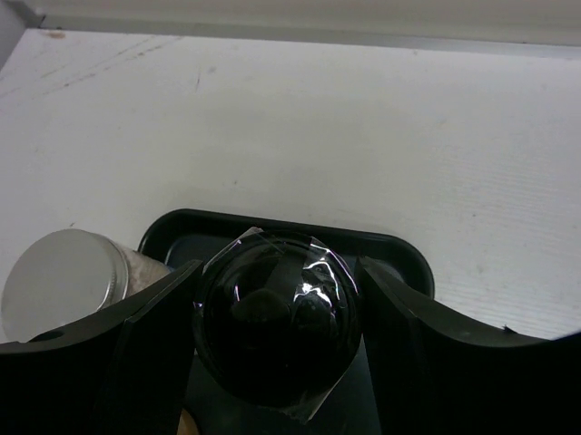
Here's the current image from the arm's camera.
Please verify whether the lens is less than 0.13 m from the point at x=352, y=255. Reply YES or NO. NO
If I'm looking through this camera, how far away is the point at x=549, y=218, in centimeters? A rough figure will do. The depth is 27 cm.
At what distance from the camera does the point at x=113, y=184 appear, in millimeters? Approximately 363 mm.
